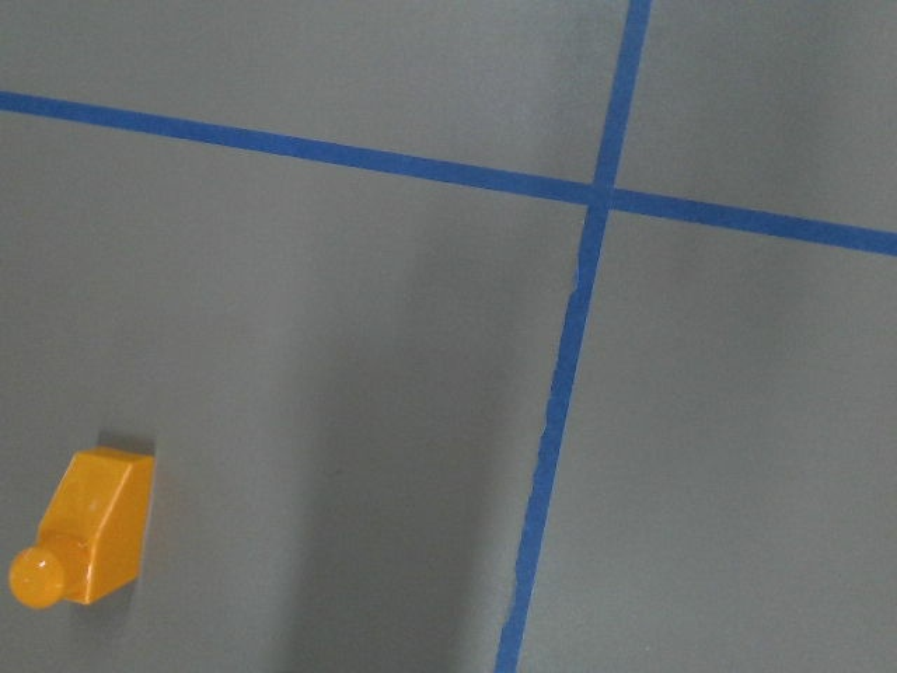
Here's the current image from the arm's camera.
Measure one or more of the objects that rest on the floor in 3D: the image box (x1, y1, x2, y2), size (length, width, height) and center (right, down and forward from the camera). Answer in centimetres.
1. orange plastic block: [8, 447, 154, 609]; [6.4, 3.3, 5.6]; [-17.0, 8.7, 30.5] cm

